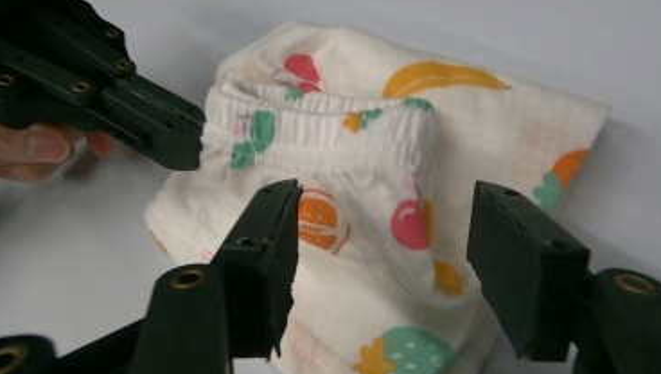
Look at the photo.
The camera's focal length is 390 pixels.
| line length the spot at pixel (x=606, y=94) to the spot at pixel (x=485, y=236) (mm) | 94 |
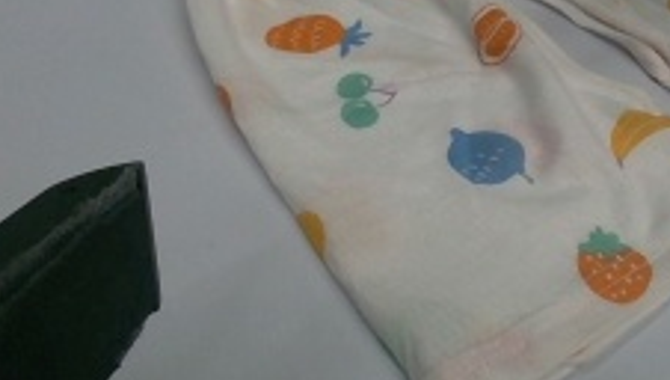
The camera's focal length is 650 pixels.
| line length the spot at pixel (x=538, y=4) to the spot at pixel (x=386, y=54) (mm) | 96 |
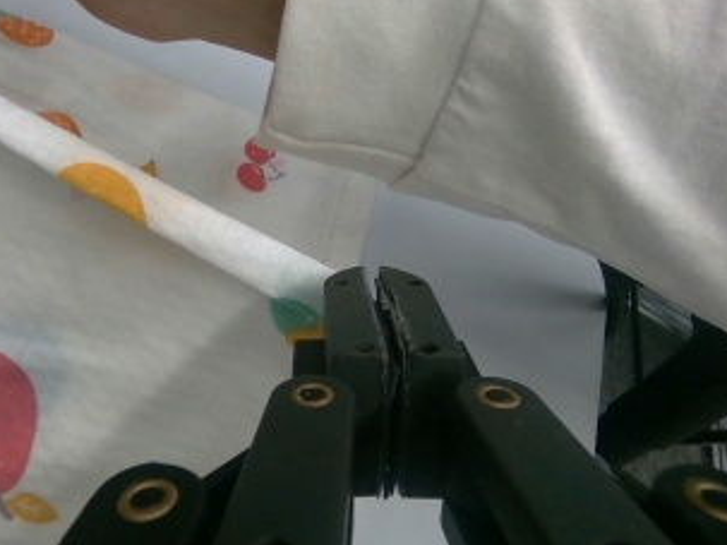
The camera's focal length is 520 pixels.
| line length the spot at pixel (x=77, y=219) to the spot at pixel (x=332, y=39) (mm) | 115 |
